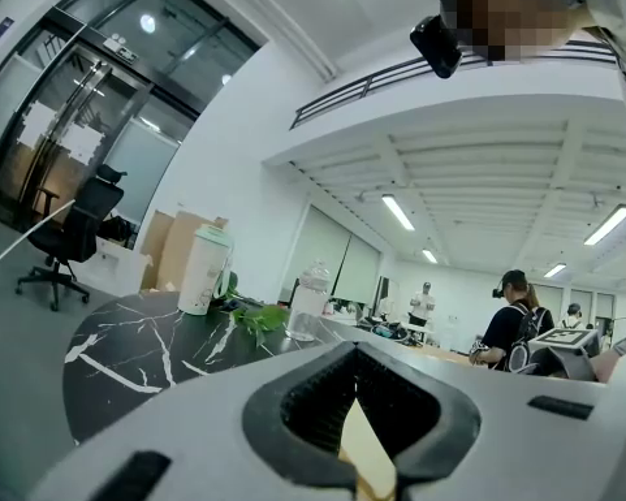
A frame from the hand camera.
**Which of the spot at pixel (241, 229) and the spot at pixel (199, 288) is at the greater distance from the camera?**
The spot at pixel (241, 229)

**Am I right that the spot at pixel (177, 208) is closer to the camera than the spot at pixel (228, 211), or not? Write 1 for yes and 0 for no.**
1

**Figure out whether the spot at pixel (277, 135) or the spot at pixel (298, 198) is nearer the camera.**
The spot at pixel (277, 135)

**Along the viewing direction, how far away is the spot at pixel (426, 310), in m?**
4.23 metres

